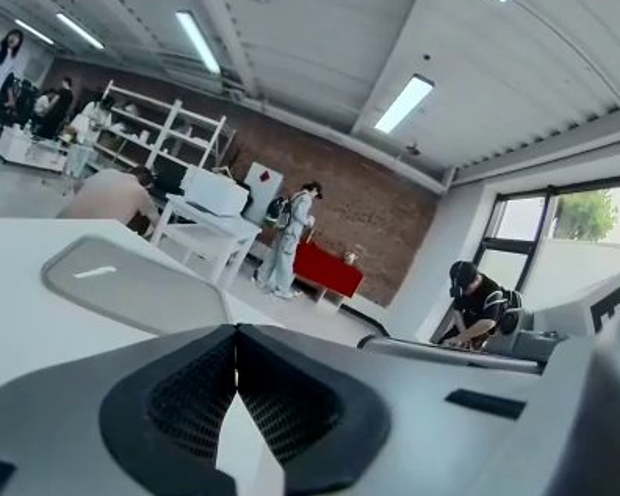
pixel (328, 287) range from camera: 3.60 meters
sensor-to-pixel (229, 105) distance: 3.65 meters
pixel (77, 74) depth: 2.85 meters
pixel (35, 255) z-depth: 0.23 meters
